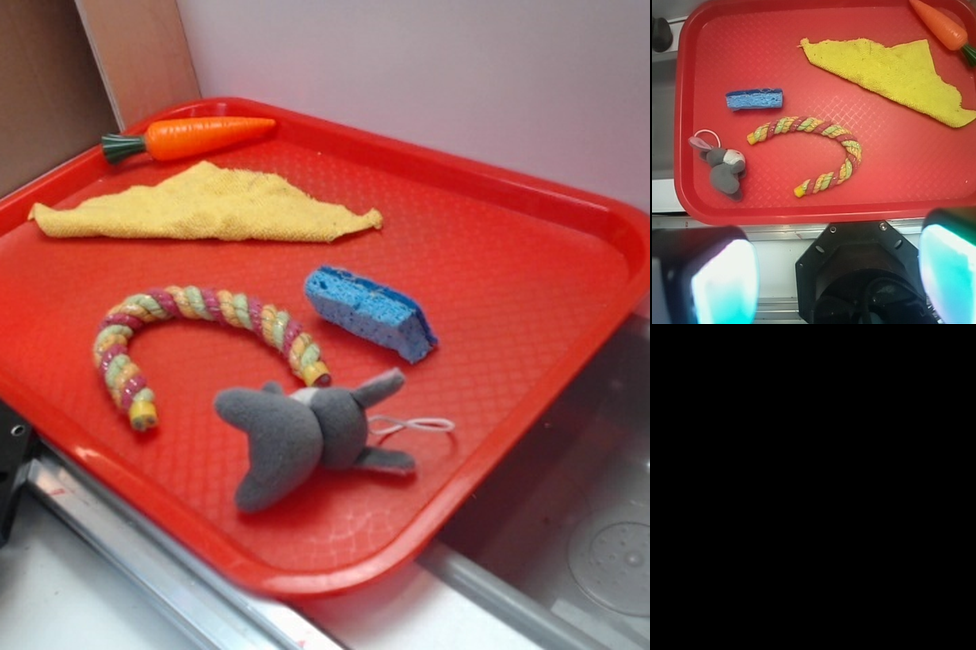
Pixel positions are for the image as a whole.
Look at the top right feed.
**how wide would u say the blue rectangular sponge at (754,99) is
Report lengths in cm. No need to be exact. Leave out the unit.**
2

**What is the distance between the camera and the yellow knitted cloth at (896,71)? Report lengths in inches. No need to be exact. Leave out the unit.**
12

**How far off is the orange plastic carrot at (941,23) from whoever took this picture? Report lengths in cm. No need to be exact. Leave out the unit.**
29

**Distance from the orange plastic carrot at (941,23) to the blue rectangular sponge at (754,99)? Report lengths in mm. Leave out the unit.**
263

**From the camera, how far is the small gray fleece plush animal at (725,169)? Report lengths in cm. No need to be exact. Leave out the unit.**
25

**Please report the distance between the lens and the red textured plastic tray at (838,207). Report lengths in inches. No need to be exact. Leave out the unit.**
11

